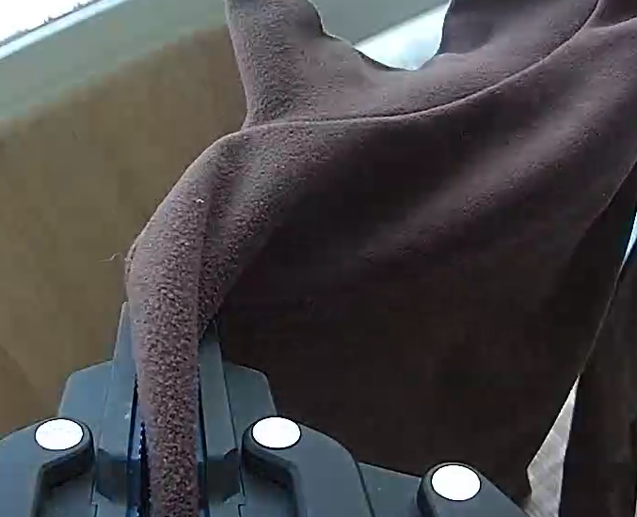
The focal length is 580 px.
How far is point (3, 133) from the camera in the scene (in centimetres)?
39.1

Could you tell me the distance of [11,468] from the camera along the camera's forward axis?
6.7 cm

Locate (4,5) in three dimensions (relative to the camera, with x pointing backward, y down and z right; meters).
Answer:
(-0.414, -0.220, -0.269)

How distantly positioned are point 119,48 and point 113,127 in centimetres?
7.2

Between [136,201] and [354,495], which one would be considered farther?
[136,201]

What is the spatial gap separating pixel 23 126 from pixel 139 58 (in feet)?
0.358

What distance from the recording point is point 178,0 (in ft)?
1.480

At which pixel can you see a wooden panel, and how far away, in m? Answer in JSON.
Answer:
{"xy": [9, 245], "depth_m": 0.427}

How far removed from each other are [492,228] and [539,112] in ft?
0.121

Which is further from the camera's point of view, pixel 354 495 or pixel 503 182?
pixel 503 182

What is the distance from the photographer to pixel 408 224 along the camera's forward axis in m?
0.141

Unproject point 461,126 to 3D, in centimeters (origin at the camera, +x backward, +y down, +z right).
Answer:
(-14.3, -3.2, 3.8)

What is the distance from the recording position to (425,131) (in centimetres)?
13.9

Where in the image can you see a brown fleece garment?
(442, 208)

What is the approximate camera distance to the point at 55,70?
0.421 m

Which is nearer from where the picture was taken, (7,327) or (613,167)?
(613,167)

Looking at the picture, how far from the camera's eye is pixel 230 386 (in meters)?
0.098

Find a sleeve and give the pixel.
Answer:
[621,377]

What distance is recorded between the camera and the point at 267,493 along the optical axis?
0.260 ft
